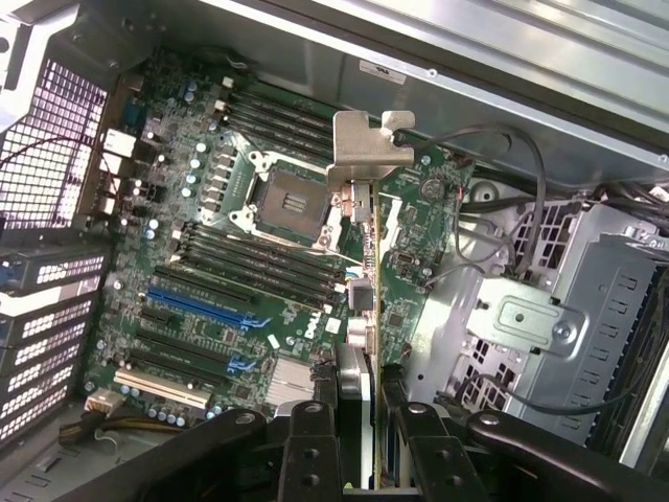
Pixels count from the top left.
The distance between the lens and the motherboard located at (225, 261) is 36.9 cm.
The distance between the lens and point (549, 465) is 8.6 cm.
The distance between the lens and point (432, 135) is 35.1 cm.
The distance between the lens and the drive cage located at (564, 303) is 30.2 cm.
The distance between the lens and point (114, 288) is 37.2 cm.
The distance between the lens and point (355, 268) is 37.3 cm.
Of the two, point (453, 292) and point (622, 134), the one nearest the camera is point (622, 134).
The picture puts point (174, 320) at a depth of 37.5 cm.
